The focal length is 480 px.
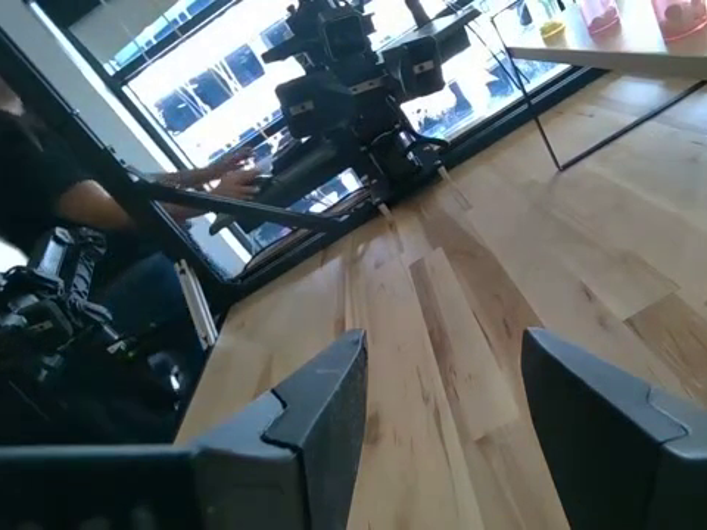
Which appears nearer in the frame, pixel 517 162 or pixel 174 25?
pixel 517 162

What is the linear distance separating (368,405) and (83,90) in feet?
11.87

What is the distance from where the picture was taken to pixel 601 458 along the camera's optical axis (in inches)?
2.70

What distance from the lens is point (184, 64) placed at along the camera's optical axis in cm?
340.4

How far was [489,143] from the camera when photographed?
0.71 meters

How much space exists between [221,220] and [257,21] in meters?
3.03

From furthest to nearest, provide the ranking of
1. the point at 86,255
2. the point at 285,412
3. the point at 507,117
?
the point at 86,255 > the point at 507,117 > the point at 285,412

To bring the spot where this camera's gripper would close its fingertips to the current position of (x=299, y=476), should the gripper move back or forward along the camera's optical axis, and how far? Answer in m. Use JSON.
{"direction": "back", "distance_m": 0.049}

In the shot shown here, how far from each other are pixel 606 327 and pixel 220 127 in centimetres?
359.1

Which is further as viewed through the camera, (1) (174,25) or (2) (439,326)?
(1) (174,25)

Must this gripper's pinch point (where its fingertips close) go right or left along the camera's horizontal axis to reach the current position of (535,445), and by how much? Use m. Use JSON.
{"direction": "right", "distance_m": 0.083}

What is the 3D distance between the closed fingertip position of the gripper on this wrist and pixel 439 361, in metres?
0.28

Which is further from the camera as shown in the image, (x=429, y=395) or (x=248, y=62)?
(x=248, y=62)

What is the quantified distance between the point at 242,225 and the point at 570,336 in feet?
1.96

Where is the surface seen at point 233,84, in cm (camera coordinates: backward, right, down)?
(-346.4, -83.1, -127.0)

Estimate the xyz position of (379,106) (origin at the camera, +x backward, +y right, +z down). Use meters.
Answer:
(-0.699, 0.040, -0.232)

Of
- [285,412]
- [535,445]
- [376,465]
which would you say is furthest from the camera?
[376,465]

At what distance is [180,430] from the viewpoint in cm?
55.5

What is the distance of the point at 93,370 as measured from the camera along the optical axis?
2.868ft

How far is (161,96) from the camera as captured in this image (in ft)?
11.38

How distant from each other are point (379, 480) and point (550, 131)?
0.51 metres

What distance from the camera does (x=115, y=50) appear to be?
3393mm

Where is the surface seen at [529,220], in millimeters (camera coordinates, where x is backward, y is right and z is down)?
(-471, 180, -46)

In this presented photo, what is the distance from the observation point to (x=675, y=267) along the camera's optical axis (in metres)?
0.30

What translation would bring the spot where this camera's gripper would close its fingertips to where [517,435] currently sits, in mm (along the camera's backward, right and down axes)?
(-174, 77, 85)

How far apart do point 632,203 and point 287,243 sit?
0.56m

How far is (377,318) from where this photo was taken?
49.5 cm
